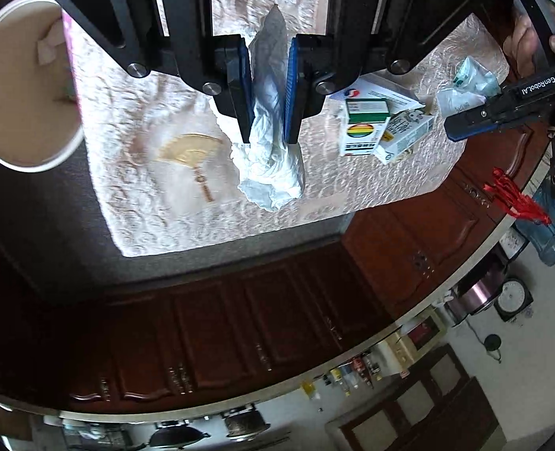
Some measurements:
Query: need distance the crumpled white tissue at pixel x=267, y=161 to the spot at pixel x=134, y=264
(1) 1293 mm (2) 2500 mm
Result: 1
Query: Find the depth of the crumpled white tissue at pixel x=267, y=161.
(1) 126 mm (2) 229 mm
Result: 1
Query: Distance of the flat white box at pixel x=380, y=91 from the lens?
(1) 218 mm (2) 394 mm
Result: 1
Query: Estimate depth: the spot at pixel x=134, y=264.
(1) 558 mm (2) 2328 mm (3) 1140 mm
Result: 3
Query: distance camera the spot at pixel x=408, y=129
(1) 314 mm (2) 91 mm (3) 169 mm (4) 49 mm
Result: 1
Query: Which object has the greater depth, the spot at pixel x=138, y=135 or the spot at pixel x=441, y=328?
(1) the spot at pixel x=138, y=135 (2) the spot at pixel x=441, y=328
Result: 2
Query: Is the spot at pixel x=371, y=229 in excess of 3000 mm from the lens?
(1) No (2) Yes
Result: 1
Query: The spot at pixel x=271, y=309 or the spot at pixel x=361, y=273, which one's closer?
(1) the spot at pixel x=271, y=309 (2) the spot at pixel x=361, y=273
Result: 1
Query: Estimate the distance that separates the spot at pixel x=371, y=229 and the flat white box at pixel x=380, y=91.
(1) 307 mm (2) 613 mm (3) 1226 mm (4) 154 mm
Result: 3
